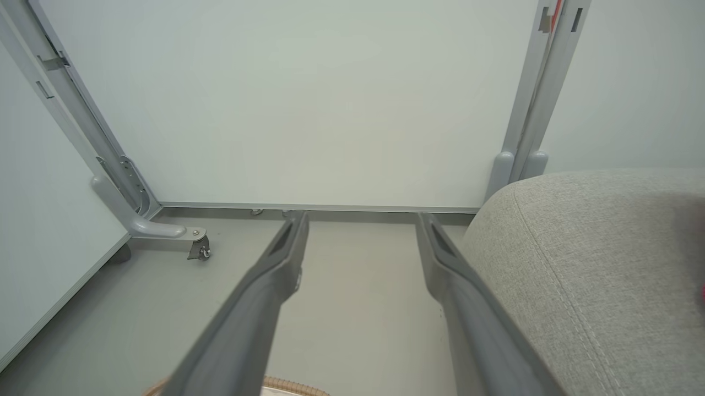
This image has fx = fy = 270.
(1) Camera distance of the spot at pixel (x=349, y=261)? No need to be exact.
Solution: The camera is 70 cm from the spot at pixel (x=349, y=261).
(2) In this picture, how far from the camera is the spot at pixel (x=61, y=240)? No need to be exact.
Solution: Roughly 57 cm from the viewpoint.
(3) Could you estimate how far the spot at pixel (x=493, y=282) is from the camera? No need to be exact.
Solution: 30 cm, roughly.
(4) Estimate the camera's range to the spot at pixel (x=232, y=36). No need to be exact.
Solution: About 52 cm.
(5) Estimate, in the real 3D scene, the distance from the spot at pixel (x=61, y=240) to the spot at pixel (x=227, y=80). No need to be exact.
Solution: 51 cm or so.
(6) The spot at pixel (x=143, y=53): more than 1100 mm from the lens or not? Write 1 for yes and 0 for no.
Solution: 0
